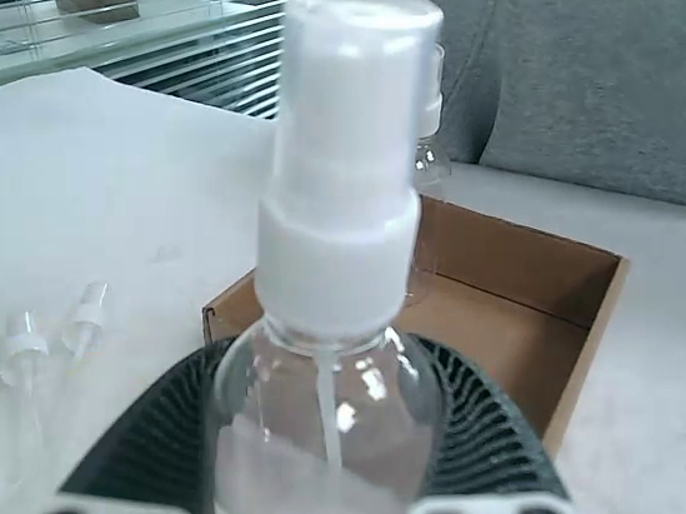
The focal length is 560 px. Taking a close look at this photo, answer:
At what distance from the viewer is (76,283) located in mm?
346

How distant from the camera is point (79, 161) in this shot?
1.559 feet

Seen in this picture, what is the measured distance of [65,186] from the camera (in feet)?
1.440

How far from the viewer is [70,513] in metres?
0.073

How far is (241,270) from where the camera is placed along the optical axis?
0.362 m

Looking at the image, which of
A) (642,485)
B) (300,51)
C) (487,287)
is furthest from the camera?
(487,287)

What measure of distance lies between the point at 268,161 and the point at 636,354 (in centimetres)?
32.0

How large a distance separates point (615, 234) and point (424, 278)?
0.540ft

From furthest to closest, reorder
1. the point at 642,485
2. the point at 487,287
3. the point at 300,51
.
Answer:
1. the point at 487,287
2. the point at 642,485
3. the point at 300,51

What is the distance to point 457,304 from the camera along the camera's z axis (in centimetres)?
34.5

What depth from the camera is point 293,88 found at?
0.247ft

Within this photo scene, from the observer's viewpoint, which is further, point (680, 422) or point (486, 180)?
point (486, 180)

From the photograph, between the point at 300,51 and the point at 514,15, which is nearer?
the point at 300,51

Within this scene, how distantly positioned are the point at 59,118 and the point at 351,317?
1.832ft

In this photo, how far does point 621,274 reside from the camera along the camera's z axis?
29.2 centimetres

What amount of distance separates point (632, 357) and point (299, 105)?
0.303 meters

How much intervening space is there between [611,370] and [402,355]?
0.251m

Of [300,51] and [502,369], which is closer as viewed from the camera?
[300,51]

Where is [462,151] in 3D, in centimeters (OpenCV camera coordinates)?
(10.5, -9.2, 49.4)

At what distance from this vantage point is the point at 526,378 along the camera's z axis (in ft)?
0.978

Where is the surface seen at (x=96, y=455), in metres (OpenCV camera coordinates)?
(-0.037, 0.030, 0.085)

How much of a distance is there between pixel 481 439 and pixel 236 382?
4.3 centimetres

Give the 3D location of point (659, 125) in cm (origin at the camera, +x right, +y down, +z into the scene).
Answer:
(21.8, -9.0, 39.2)
